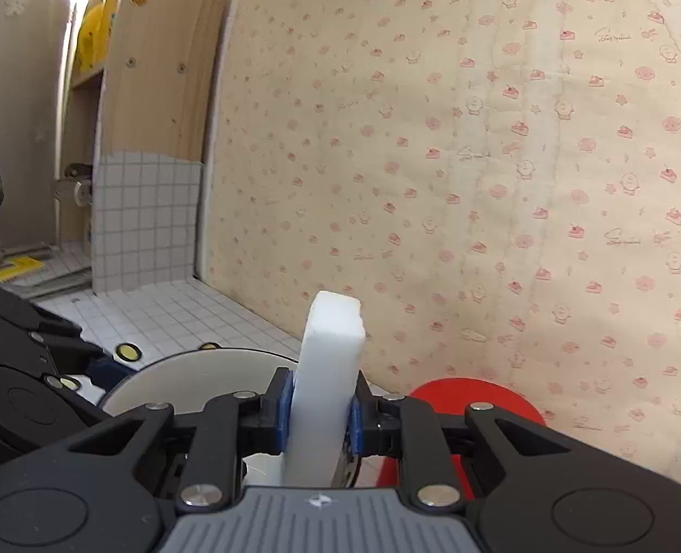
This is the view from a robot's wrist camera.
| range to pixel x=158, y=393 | 16.3cm. |
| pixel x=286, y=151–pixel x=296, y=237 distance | 8.0cm. |
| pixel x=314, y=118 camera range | 32.4cm. |
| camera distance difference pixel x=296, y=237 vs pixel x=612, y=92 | 19.1cm. |
